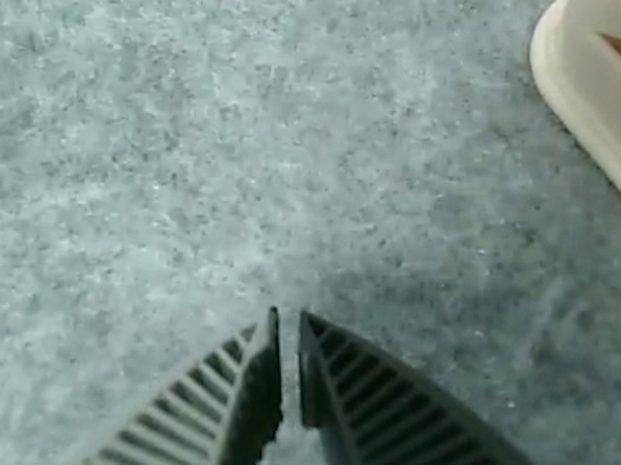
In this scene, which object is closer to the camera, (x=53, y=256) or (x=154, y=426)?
(x=154, y=426)

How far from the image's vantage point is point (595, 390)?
0.164 m

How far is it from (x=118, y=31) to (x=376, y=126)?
0.222 ft

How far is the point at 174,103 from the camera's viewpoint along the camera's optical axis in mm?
179

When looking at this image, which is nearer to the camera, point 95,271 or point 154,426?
point 154,426

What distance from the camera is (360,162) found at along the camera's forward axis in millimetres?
175

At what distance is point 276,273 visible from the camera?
0.171 m

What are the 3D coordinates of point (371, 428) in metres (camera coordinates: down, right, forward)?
(0.025, 0.008, 0.096)

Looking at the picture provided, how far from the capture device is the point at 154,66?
18.1cm

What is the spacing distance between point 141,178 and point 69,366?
1.76 inches

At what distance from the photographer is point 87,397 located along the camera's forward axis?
16.7 centimetres

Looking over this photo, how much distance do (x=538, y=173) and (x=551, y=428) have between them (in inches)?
2.26

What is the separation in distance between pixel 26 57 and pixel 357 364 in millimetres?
120

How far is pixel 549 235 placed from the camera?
0.170m

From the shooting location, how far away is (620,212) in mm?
171

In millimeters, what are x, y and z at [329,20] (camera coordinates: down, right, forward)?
(-53, 5, 182)

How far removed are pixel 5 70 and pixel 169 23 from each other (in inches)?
1.59

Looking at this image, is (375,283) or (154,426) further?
(375,283)

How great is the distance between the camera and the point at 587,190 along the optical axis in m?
0.172

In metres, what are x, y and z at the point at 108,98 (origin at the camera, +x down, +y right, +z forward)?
(-0.032, -0.048, 0.179)
